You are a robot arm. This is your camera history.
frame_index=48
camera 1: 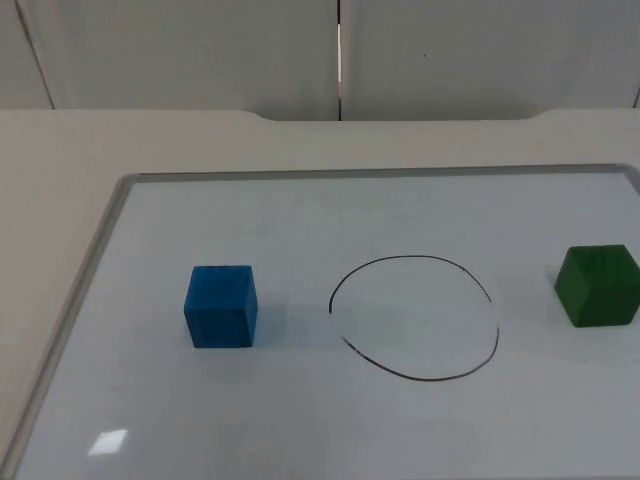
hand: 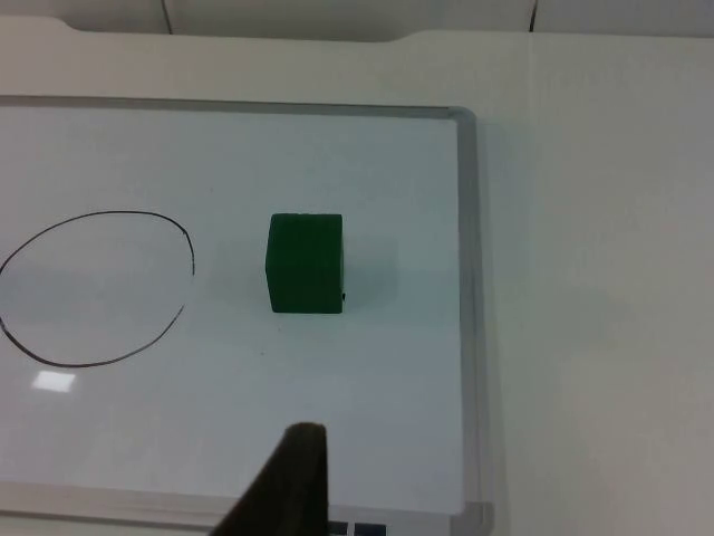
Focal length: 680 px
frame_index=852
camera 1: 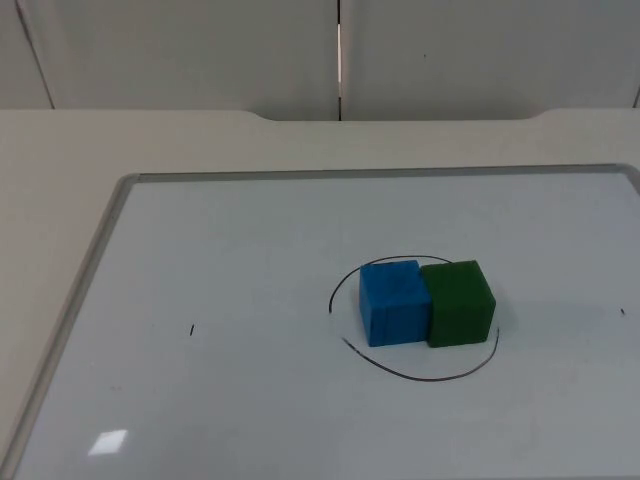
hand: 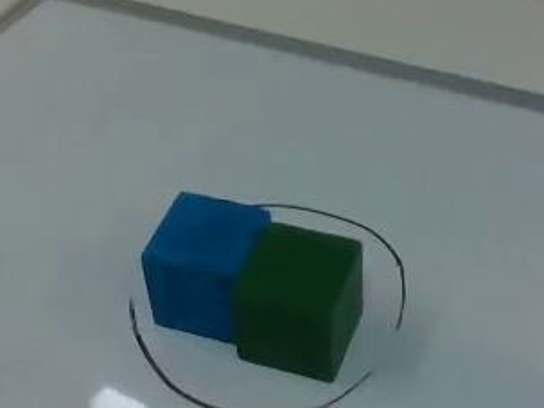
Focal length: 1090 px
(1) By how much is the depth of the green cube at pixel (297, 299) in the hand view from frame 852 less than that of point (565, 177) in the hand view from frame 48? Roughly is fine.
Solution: 8 centimetres
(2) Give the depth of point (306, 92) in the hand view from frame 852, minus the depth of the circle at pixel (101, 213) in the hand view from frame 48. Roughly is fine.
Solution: 15 centimetres
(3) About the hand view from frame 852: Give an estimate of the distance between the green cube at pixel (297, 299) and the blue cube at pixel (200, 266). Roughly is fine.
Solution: 5 centimetres
